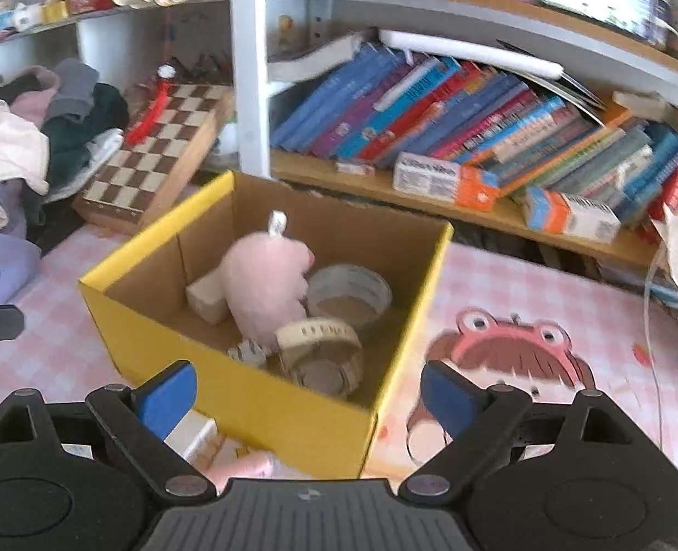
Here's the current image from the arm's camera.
less depth (the spot at pixel 353,363 vs the spot at pixel 507,91)	the spot at pixel 353,363
nearer the camera, the spot at pixel 173,540 or the spot at pixel 324,34	the spot at pixel 173,540
lens-to-spot at pixel 194,232 distance	38.7 cm
